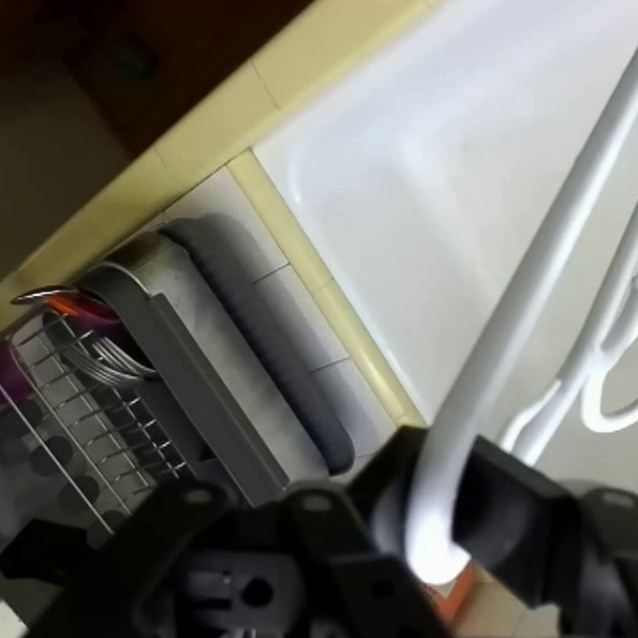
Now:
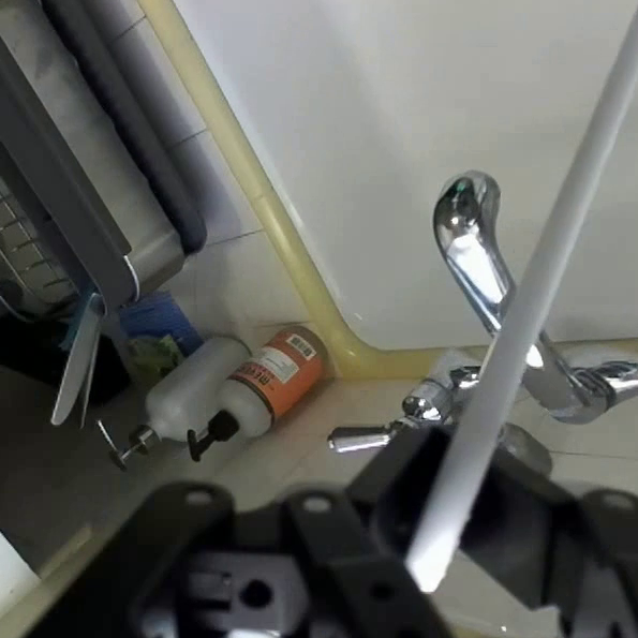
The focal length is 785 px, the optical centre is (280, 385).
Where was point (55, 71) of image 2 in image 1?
[209, 319]
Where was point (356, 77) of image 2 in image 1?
[473, 294]
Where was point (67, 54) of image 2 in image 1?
[216, 302]
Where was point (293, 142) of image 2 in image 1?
[428, 359]
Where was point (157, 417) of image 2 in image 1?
out of view
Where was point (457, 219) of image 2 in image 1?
out of view
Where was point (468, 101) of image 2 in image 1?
[587, 306]
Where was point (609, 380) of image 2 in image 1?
out of view
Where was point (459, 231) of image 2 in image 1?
out of view
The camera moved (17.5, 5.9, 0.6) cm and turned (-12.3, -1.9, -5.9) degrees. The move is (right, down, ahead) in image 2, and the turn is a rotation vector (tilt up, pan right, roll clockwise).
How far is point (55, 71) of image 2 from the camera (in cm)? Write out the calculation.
Same point in image 1: (209, 319)
Lens distortion: small
Without the rotation = (209, 319) rotated by (12.3, 1.9, 5.9) degrees = (249, 138)
Parallax in x = 249 - 55 = 194 px
Pixels from centre = 249 - 280 = -31 px
Depth = (focal length * move right - pixels from centre * move ahead) / parallax = (785 * 17.5 - (-31) * 0.6) / 194 = (13737.5 - (-18.6)) / 194 = 13756.1 / 194 = 70.9 cm
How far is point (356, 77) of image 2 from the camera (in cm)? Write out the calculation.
Same point in image 1: (473, 294)
Lens distortion: small
Without the rotation = (473, 294) rotated by (12.3, 1.9, 5.9) degrees = (529, 138)
Parallax in x = 529 - 356 = 173 px
Pixels from centre = 529 - 280 = 249 px
Depth = (focal length * move right - pixels from centre * move ahead) / parallax = (785 * 17.5 - 249 * 0.6) / 173 = (13737.5 - 149.4) / 173 = 13588.1 / 173 = 78.5 cm
